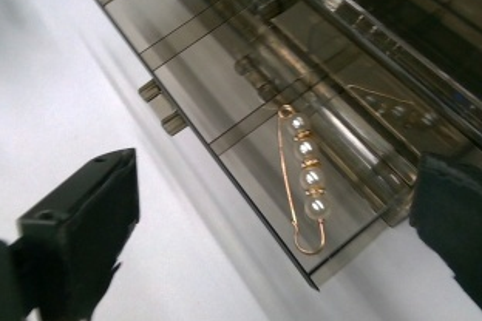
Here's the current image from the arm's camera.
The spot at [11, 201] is 0.0 cm above the work surface.
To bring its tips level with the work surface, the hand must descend 9.1 cm.
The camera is 19.6 cm above the work surface.
